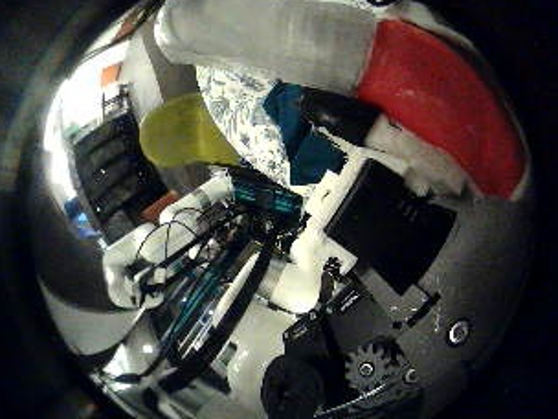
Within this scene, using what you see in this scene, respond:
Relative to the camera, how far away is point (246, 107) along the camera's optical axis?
1.044ft

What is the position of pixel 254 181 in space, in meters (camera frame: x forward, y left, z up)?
(0.540, 0.098, 0.112)

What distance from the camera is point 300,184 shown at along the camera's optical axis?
300 millimetres

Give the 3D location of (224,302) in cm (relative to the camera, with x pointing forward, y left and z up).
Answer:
(21.5, 9.9, -16.8)

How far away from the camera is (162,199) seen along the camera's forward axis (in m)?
2.186

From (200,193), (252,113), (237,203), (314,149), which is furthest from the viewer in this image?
(237,203)

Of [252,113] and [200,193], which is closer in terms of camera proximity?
[252,113]

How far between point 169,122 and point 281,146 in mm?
831

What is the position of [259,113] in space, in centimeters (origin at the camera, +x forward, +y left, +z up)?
(31.6, 5.1, 25.0)

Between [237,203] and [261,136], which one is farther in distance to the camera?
[237,203]

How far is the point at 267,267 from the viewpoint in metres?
0.254

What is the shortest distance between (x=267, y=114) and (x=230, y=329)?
0.441 m

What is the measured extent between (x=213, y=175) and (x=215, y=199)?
134 millimetres

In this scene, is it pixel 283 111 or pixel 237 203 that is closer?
pixel 283 111

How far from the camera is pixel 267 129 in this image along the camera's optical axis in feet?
1.104

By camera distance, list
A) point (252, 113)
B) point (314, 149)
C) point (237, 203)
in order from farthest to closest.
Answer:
point (237, 203) → point (252, 113) → point (314, 149)

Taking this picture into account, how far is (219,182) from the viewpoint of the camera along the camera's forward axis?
58.0 cm

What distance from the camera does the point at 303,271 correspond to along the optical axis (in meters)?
0.279

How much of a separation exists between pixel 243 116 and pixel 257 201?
13.36 inches

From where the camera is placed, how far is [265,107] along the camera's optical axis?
272 millimetres

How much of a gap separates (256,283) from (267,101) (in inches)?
14.36

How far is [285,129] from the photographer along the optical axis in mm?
260

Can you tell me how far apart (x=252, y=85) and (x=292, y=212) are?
0.442 m
